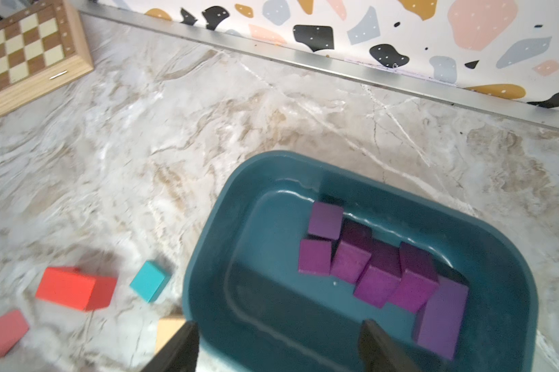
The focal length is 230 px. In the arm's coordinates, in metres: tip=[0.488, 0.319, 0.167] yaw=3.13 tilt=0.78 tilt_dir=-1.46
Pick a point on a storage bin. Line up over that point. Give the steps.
Storage bin: pixel (222, 215)
Spot straight below the gripper: (297, 302)
Gap right in the picture ≈ -0.064 m
Gap up in the picture ≈ 0.070 m
Picture right, in the arm's axes = (cos(yaw), sin(yaw)) = (cos(3.13), sin(3.13)) = (-1.000, 0.012)
Picture up, in the arm's axes = (-sin(yaw), cos(yaw)) = (-0.012, -1.000)
Move = gap right · picture right + gap up · picture up = -0.064 · (-1.000, 0.012) + 0.070 · (-0.012, -1.000) = (0.063, -0.071) m
Target = tip + move = (0.488, 0.319) + (0.063, -0.071) = (0.551, 0.248) m
Length of the move = √(0.063² + (-0.071)²) = 0.095 m
Lined up before moving (within 0.02 m)? 0.095 ≥ 0.02, so no
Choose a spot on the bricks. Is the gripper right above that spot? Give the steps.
Bricks: pixel (375, 274)
Spot straight below the gripper: (297, 302)
Gap right in the picture ≈ 0.072 m
Gap up in the picture ≈ 0.025 m
Picture right, in the arm's axes = (cos(yaw), sin(yaw)) = (cos(3.13), sin(3.13)) = (-1.000, 0.012)
Picture up, in the arm's axes = (-sin(yaw), cos(yaw)) = (-0.012, -1.000)
Move = gap right · picture right + gap up · picture up = 0.072 · (-1.000, 0.012) + 0.025 · (-0.012, -1.000) = (-0.072, -0.024) m
Target = tip + move = (0.488, 0.319) + (-0.072, -0.024) = (0.416, 0.295) m
Length of the move = √((-0.072)² + (-0.024)²) = 0.076 m
Lined up (within 0.02 m)? 0.076 ≥ 0.02, so no
